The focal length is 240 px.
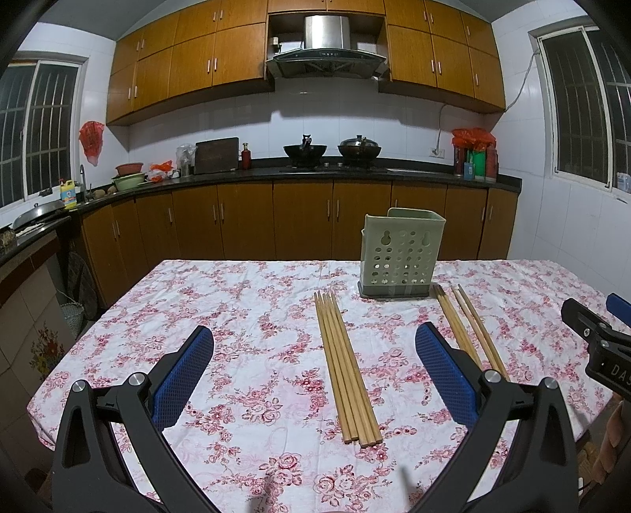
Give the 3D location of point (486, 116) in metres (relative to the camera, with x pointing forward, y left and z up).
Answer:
(1.630, -1.676, 1.365)

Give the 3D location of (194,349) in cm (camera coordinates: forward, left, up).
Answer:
(9.3, 5.3, -4.1)

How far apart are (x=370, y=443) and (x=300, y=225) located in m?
1.463

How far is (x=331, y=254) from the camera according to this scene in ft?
5.429

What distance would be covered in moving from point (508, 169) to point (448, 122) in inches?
27.80

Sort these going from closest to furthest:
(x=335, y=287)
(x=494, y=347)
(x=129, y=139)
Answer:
(x=494, y=347)
(x=335, y=287)
(x=129, y=139)

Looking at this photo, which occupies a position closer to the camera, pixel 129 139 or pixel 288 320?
pixel 288 320

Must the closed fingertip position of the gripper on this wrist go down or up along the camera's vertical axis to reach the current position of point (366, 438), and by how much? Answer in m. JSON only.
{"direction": "down", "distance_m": 0.132}

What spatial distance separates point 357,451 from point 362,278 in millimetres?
282

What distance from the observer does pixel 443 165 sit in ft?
6.250

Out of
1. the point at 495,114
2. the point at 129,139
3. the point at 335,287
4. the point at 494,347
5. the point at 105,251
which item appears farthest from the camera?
the point at 129,139

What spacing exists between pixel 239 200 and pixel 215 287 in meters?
1.196

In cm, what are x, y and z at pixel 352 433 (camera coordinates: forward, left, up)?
(18.1, -3.5, -16.4)

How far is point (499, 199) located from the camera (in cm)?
145.6

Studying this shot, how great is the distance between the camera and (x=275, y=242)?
5.323 feet

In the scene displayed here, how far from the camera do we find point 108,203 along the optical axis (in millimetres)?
1202

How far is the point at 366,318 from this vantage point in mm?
357

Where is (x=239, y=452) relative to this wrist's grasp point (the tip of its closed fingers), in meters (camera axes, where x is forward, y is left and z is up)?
(0.028, 0.068, -0.142)

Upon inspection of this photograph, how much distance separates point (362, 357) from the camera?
0.280m

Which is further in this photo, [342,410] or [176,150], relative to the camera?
[176,150]

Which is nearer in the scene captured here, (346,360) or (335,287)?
(346,360)

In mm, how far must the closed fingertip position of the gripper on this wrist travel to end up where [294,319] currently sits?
236

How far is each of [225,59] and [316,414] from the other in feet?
6.739

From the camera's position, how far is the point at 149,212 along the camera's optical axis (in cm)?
153.2

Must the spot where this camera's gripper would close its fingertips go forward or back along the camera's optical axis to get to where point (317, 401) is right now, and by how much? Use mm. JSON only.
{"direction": "forward", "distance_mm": 91}

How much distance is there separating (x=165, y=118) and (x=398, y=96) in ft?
7.189

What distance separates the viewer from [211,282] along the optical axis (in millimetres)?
455
